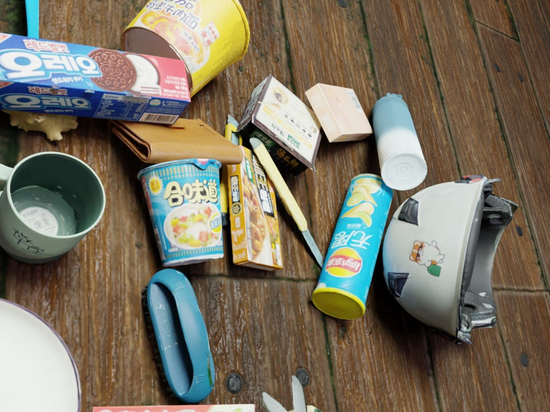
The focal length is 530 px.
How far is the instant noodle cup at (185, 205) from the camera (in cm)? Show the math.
Opposite edges: (180, 159), (180, 265)
True size across the view ≈ 12.1 cm
Size in pixels = 265 − 159 = 106 px
Distance from the camera = focal length × true size / size in pixels = 530 × 12.1 / 106 = 60.5 cm
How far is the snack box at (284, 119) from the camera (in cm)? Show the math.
Opposite edges: (249, 100), (317, 151)
True size across the view ≈ 12.1 cm
Size in pixels = √((317 − 249)² + (151 − 100)²) = 85 px
Distance from the camera = focal length × true size / size in pixels = 530 × 12.1 / 85 = 75.4 cm
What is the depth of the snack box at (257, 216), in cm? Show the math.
Opposite edges: (247, 148), (257, 268)
True size across the view ≈ 15.6 cm
Size in pixels = √((257 − 247)² + (268 − 148)²) = 120 px
Distance from the camera = focal length × true size / size in pixels = 530 × 15.6 / 120 = 68.9 cm
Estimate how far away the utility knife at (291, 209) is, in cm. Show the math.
Opposite edges: (251, 137), (323, 263)
True size across the view ≈ 19.7 cm
Size in pixels = √((323 − 251)² + (263 − 137)²) = 145 px
Distance from the camera = focal length × true size / size in pixels = 530 × 19.7 / 145 = 72.0 cm
